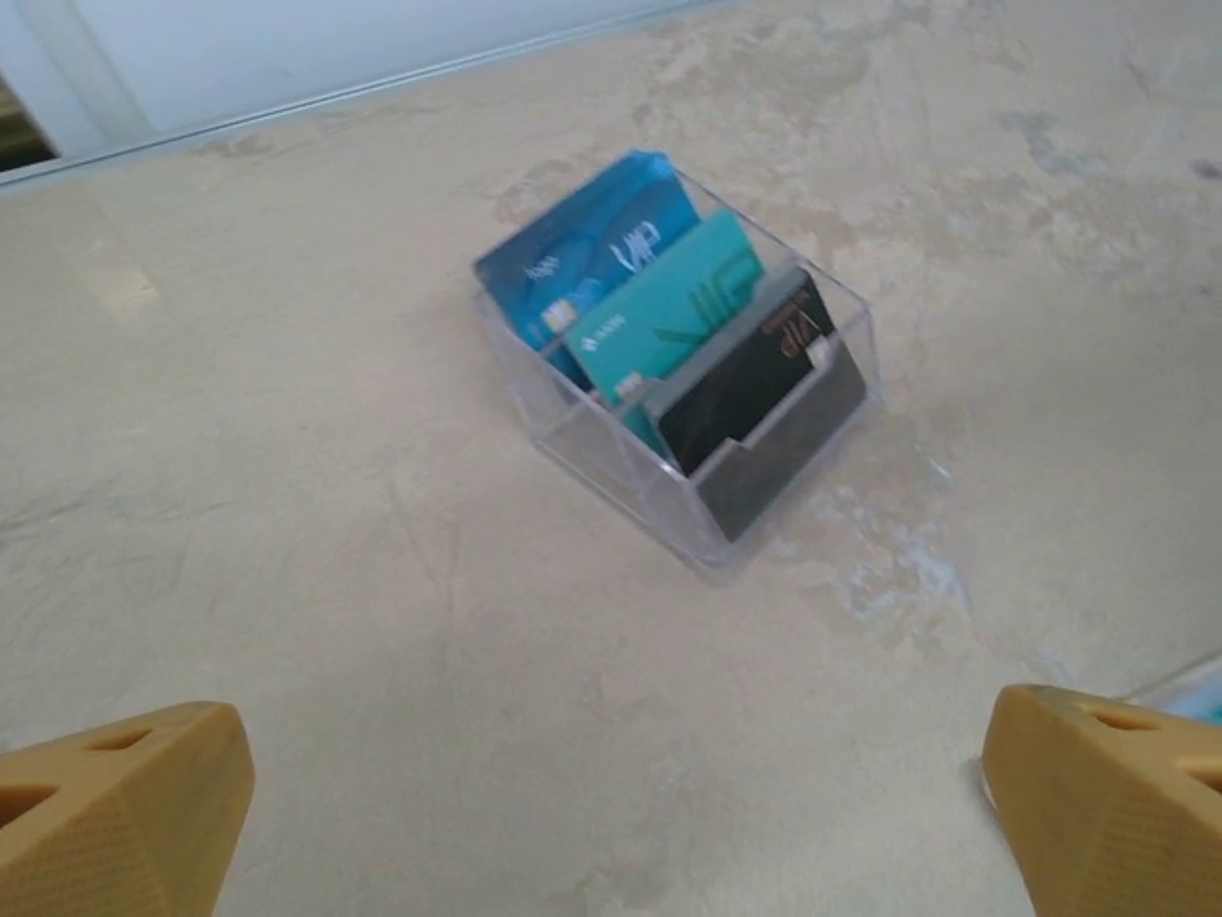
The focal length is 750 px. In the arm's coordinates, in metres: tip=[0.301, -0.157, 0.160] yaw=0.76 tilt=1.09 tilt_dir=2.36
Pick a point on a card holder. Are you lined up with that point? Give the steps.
Card holder: pixel (711, 514)
Spot straight below the gripper: (639, 876)
Error right in the image: about 0.026 m
Error up in the image: about 0.100 m
Image right, in the arm's axes = (cos(yaw), sin(yaw)) = (cos(0.76), sin(0.76)) = (0.725, 0.689)
Image up, in the arm's axes = (-sin(yaw), cos(yaw)) = (-0.689, 0.725)
Move = error right * image right + error up * image up = 0.026 * (0.725, 0.689) + 0.100 * (-0.689, 0.725) = (-0.050, 0.090) m
New position = tip + move = (0.301, -0.157) + (-0.050, 0.090) = (0.251, -0.067) m
Length of the move = sqrt((-0.050)^2 + 0.090^2) = 0.103 m
Lined up (within 0.02 m)? 0.103 >= 0.02, so no
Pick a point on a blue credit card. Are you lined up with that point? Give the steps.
Blue credit card: pixel (558, 268)
Spot straight below the gripper: (639, 876)
Error right in the image: about -0.022 m
Error up in the image: about 0.180 m
Image right, in the arm's axes = (cos(yaw), sin(yaw)) = (cos(0.76), sin(0.76)) = (0.725, 0.689)
Image up, in the arm's axes = (-sin(yaw), cos(yaw)) = (-0.689, 0.725)
Move = error right * image right + error up * image up = -0.022 * (0.725, 0.689) + 0.180 * (-0.689, 0.725) = (-0.140, 0.115) m
New position = tip + move = (0.301, -0.157) + (-0.140, 0.115) = (0.161, -0.042) m
Length of the move = sqrt((-0.140)^2 + 0.115^2) = 0.181 m
Lined up (within 0.02 m)? 0.181 >= 0.02, so no
